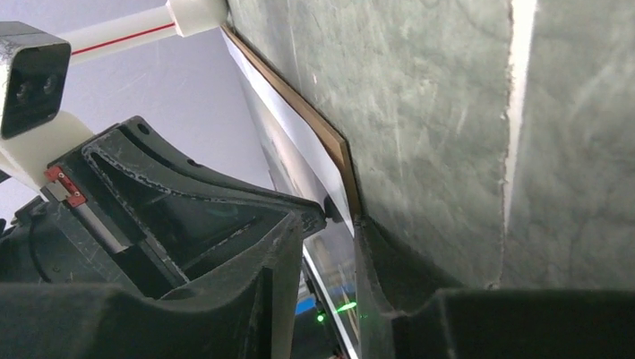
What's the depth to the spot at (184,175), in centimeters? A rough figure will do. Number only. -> 21
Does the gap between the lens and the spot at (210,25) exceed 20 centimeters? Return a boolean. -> true
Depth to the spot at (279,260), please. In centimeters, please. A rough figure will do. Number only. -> 10
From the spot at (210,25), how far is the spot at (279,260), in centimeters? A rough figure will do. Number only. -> 32
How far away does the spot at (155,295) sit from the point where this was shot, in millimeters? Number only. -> 204
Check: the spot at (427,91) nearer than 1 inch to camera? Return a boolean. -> false
